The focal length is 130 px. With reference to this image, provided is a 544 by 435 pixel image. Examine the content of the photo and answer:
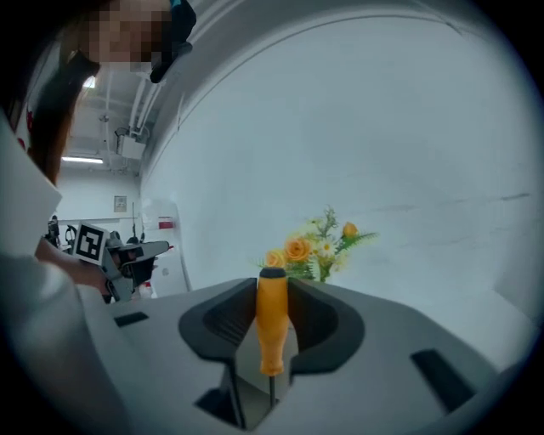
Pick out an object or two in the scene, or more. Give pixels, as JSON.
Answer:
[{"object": "screwdriver", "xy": [272, 323]}]

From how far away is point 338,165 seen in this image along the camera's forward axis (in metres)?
0.335

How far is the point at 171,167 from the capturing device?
1009mm

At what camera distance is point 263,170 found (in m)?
0.464

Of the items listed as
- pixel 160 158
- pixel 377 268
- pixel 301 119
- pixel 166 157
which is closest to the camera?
pixel 377 268

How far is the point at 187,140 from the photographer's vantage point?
0.822 m

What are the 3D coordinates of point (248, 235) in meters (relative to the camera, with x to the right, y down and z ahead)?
(-0.101, 0.082, 0.515)

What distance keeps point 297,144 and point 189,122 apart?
104.4cm

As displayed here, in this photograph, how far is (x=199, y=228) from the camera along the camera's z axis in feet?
2.344

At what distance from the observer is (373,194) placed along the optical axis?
11.48 inches

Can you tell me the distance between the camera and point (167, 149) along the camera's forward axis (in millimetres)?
1133

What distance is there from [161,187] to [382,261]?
1.926 m

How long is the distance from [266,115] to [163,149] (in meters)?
1.635

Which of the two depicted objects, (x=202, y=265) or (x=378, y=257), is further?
(x=202, y=265)

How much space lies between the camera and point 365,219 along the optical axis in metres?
0.305

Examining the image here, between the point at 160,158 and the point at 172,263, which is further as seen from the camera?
the point at 160,158

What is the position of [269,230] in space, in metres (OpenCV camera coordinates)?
(-0.015, 0.054, 0.464)

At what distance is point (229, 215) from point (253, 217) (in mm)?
139
